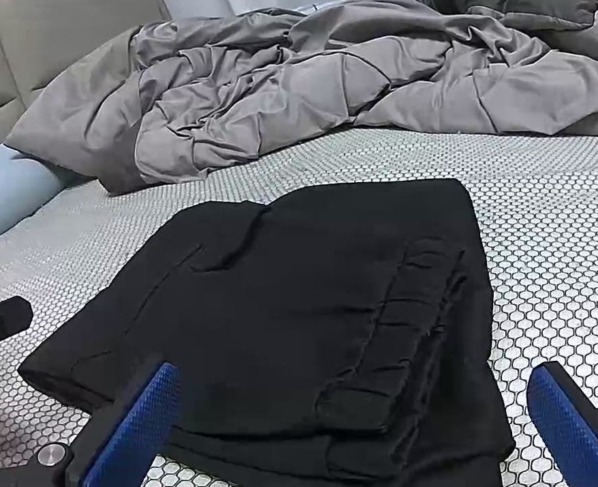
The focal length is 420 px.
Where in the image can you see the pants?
[322,337]

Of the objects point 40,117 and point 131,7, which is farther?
point 131,7

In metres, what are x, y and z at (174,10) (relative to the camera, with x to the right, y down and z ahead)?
(-0.714, -1.256, 1.959)

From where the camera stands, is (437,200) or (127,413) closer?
(127,413)

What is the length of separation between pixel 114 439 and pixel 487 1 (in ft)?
2.65

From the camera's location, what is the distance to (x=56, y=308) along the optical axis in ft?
1.39

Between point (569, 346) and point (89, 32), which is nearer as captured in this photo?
point (569, 346)

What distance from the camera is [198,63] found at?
0.89 metres

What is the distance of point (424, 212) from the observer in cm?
32.9

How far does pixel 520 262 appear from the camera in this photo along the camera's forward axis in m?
0.29

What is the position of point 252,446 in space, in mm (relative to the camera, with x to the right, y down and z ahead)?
(-26, 102, 194)

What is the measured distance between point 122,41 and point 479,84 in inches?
34.37

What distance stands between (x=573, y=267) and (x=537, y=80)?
36.1 cm

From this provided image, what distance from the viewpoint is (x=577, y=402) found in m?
0.08

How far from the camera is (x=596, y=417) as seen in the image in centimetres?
7.1

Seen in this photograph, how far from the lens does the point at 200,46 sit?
0.92 meters

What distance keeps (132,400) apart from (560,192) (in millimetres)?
427

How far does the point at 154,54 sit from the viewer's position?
3.072ft
